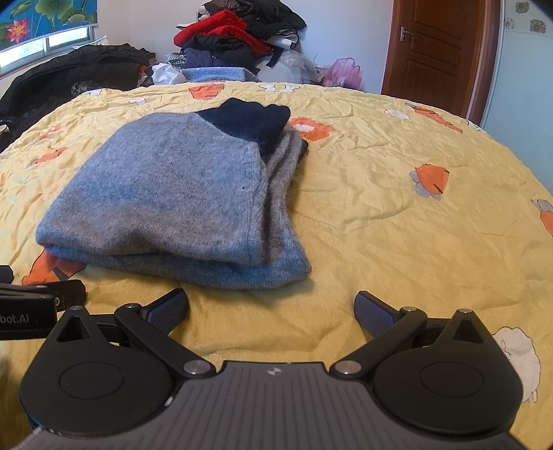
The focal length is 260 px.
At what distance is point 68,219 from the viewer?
158mm

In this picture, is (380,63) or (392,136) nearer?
(392,136)

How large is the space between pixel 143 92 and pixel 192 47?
1.237 metres

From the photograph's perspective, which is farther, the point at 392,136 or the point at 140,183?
the point at 392,136

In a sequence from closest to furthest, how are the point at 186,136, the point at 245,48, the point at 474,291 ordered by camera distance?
the point at 474,291 < the point at 186,136 < the point at 245,48

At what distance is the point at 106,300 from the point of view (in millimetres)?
145

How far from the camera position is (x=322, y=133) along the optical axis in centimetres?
35.5

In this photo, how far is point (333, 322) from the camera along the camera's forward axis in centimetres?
14.6

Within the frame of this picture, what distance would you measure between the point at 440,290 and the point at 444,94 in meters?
2.539

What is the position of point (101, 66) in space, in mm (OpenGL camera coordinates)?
(-612, 585, -619)

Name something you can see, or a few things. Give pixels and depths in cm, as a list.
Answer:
- brown door [436,48]: 149.8 cm
- pink plastic bag [342,73]: 169.0 cm

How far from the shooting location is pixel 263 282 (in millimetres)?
155

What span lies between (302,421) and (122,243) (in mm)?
155

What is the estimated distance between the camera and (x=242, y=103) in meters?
0.306

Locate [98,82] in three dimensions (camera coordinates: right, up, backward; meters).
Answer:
(-0.619, 0.529, -0.639)

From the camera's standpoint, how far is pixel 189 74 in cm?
85.7

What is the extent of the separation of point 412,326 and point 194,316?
0.118m

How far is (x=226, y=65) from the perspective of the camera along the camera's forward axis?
1.407 metres
